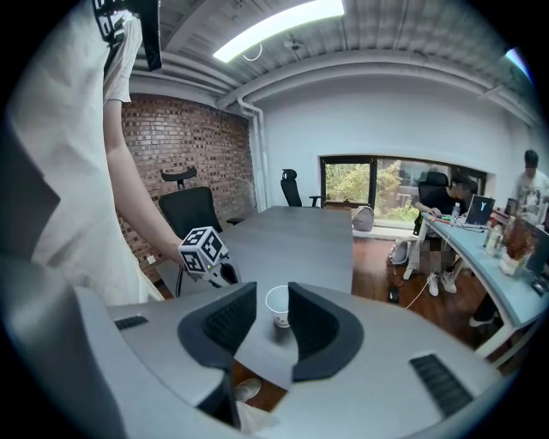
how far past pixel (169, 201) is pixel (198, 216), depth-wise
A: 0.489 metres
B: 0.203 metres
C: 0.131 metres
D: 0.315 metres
B
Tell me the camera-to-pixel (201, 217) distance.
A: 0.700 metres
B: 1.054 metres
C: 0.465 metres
B
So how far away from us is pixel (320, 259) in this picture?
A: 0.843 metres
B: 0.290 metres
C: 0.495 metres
C
